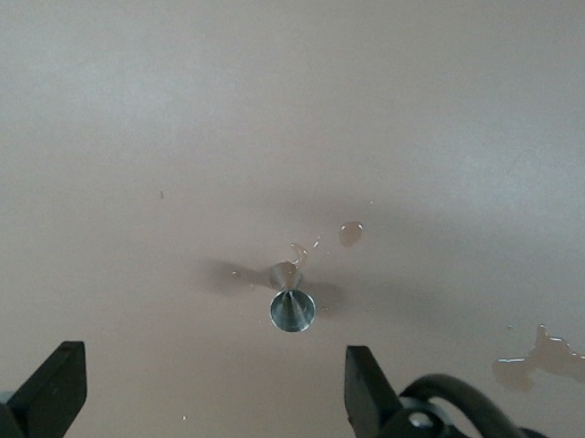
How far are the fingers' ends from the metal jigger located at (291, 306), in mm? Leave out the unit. 324
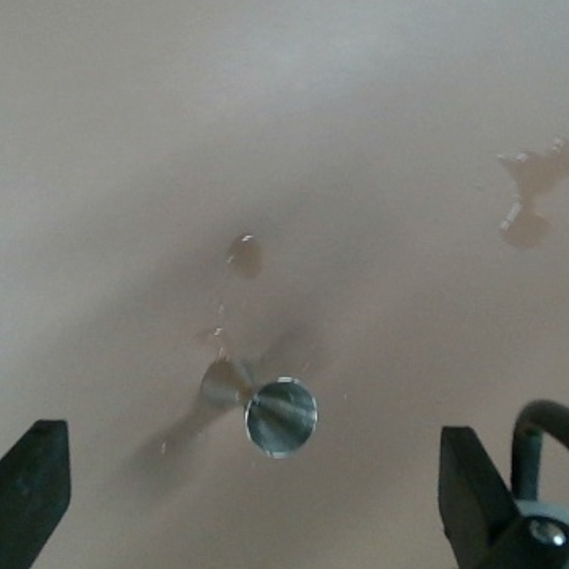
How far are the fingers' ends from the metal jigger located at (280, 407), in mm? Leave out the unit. 253
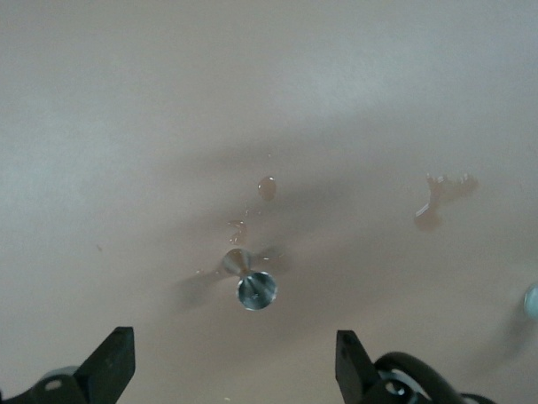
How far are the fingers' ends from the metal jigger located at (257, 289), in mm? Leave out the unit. 249
